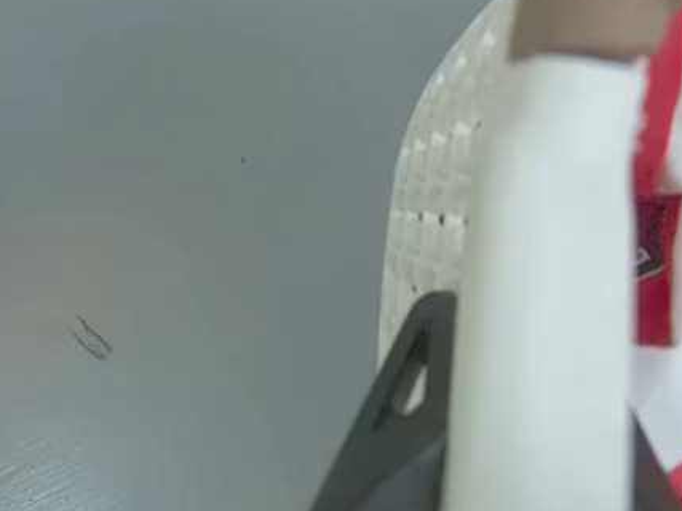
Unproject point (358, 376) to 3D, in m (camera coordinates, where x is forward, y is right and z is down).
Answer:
(0.440, 0.010, 0.068)

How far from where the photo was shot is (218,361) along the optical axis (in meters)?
0.429

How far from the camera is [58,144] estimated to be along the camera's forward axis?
405mm

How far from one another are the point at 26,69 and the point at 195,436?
0.203m

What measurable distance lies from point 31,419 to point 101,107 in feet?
0.530

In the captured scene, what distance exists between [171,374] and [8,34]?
18.3 centimetres

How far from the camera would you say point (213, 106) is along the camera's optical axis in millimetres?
413

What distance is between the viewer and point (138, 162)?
41.1 centimetres

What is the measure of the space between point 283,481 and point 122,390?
10.0cm

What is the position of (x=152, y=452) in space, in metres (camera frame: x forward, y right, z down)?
(0.431, -0.099, 0.105)

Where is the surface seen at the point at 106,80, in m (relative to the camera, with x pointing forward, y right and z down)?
(0.405, -0.113, -0.086)

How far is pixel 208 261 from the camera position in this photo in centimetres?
42.1

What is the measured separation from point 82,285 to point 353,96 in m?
0.168

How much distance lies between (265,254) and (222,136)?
65 millimetres

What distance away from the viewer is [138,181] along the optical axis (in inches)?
16.21

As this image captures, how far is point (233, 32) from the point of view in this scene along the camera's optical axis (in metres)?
0.410

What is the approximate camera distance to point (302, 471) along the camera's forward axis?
0.444 m

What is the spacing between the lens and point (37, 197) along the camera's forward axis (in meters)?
0.406
